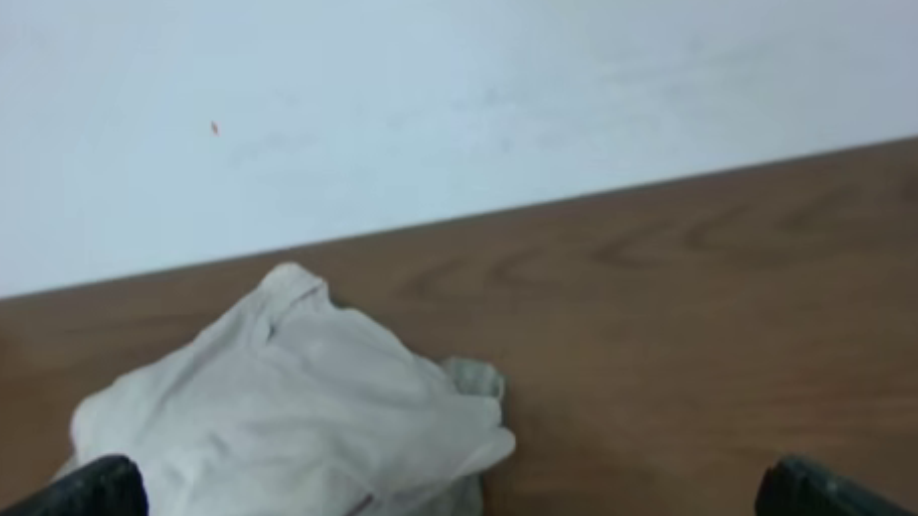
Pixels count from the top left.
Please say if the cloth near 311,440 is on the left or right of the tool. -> The answer is left.
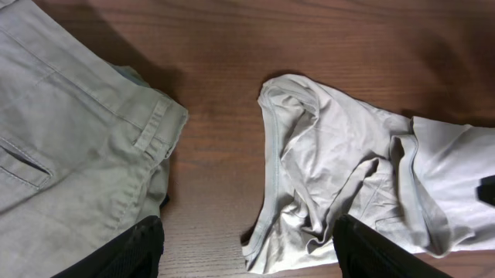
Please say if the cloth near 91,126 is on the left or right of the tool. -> The answer is left.
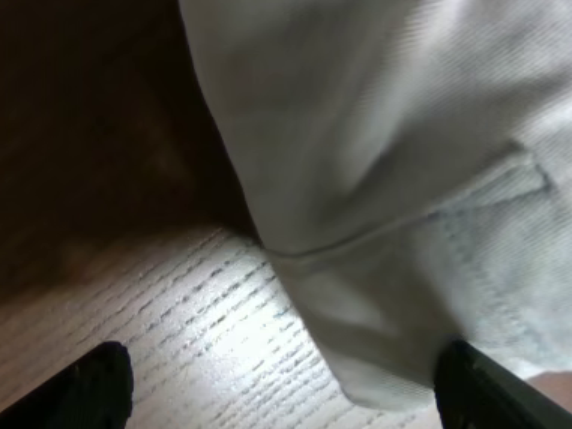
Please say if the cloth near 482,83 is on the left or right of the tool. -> The answer is right.
